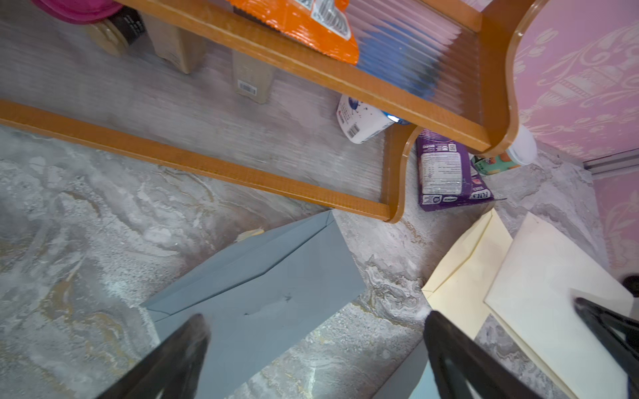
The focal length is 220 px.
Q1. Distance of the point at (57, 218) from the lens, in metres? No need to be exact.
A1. around 0.21 m

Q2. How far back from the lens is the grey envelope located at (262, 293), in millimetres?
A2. around 253 mm

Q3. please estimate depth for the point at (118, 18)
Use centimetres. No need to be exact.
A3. around 21 cm

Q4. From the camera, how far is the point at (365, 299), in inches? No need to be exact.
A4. around 12 in

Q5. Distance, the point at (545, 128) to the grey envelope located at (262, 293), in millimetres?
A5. around 670 mm

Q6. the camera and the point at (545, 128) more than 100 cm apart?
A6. no

